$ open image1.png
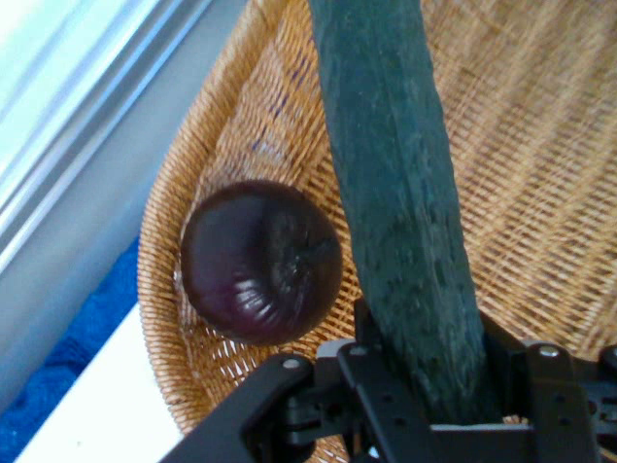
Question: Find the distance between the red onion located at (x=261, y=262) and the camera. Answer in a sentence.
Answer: The red onion located at (x=261, y=262) is at a depth of 10.3 inches.

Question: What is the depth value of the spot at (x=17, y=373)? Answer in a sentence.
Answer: The distance between the lens and the spot at (x=17, y=373) is 23.4 inches.

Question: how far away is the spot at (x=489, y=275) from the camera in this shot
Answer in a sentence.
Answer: Looking through the camera, the spot at (x=489, y=275) is about 12.1 inches away.

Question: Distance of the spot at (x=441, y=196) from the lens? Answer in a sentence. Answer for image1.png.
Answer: The spot at (x=441, y=196) appears at a camera distance of 5.8 inches.

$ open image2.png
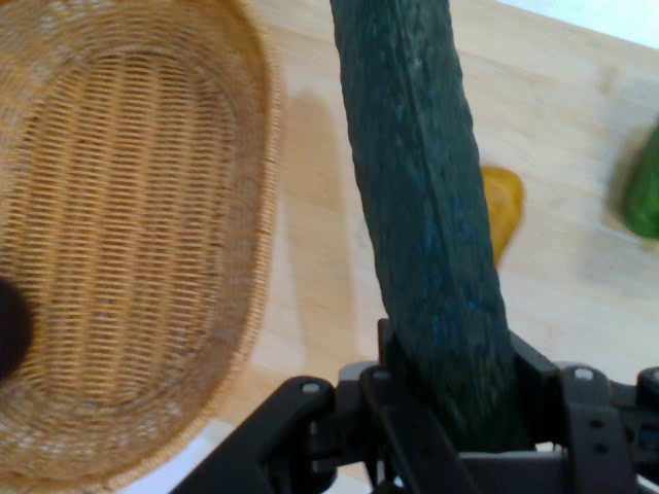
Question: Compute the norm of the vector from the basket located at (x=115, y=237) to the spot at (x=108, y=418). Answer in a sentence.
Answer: The direct distance between the basket located at (x=115, y=237) and the spot at (x=108, y=418) works out to 4.9 inches.

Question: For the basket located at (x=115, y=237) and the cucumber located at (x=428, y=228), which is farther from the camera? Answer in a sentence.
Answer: Of the pair the basket located at (x=115, y=237) and the cucumber located at (x=428, y=228), the one farther out is the basket.

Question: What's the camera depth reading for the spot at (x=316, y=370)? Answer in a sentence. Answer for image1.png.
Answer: The spot at (x=316, y=370) lies at roughly 5.6 inches from the camera.

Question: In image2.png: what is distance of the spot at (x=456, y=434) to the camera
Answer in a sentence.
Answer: The spot at (x=456, y=434) has a depth from the camera of 5.4 inches.

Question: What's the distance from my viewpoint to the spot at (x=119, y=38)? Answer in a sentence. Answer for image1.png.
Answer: The spot at (x=119, y=38) is at a depth of 15.9 inches.

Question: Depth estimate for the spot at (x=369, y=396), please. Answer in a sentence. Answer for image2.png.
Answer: The spot at (x=369, y=396) is at a depth of 5.0 inches.

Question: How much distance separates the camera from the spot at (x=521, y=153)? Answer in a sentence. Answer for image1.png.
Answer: The z-distance from the camera to the spot at (x=521, y=153) is 12.3 inches.

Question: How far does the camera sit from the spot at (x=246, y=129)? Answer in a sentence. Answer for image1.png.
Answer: From where the picture was taken, the spot at (x=246, y=129) is about 12.2 inches away.

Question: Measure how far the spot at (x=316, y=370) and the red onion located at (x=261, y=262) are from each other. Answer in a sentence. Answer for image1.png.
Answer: The direct distance between the spot at (x=316, y=370) and the red onion located at (x=261, y=262) works out to 4.9 inches.

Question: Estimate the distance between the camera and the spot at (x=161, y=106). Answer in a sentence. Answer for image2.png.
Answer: The camera is separated from the spot at (x=161, y=106) by 18.2 inches.

